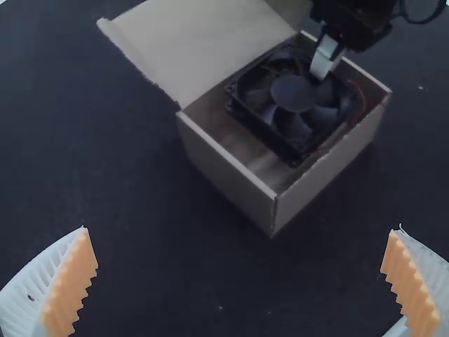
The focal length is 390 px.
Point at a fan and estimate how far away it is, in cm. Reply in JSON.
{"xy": [302, 109], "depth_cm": 33.5}
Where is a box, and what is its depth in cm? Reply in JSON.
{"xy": [191, 45], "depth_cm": 36.6}
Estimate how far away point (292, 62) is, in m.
0.362
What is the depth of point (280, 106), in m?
0.337
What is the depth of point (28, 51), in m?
0.551
